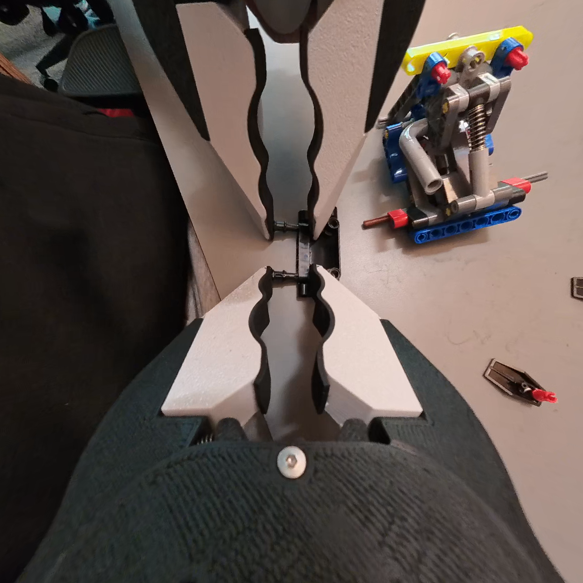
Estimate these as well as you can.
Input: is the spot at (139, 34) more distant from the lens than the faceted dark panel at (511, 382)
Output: yes
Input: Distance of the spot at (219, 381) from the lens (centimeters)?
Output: roughly 7.0 cm
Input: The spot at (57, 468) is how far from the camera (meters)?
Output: roughly 0.121 m
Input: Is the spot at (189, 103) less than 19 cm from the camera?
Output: yes
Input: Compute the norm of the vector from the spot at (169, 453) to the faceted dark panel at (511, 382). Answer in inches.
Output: roughly 6.6 in
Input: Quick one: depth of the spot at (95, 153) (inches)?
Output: roughly 6.7 in
